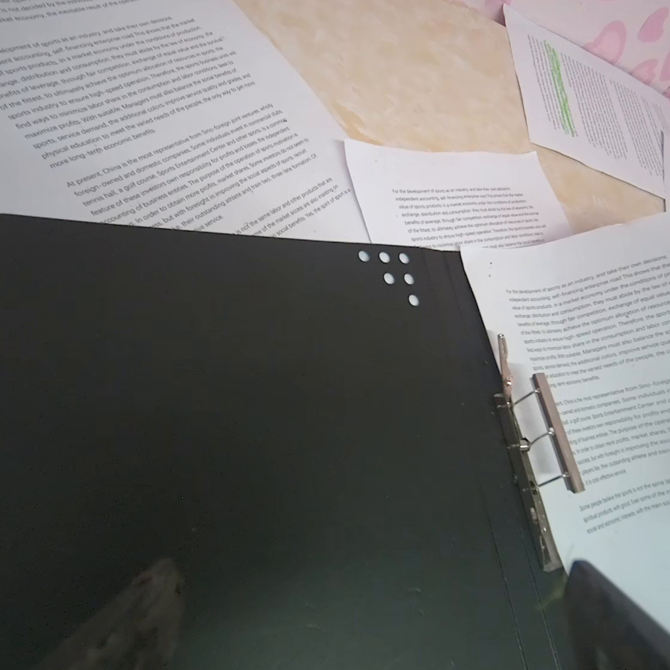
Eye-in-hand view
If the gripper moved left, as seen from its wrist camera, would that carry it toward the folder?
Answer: yes
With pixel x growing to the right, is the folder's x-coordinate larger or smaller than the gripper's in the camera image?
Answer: smaller
